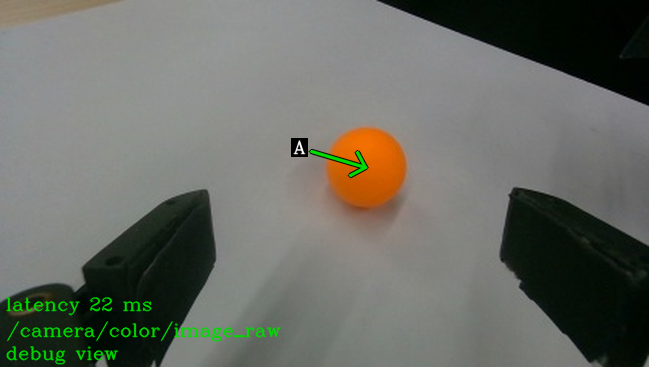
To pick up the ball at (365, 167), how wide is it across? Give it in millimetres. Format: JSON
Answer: {"value_mm": 38}
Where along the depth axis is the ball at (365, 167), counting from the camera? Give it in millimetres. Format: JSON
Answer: {"value_mm": 152}
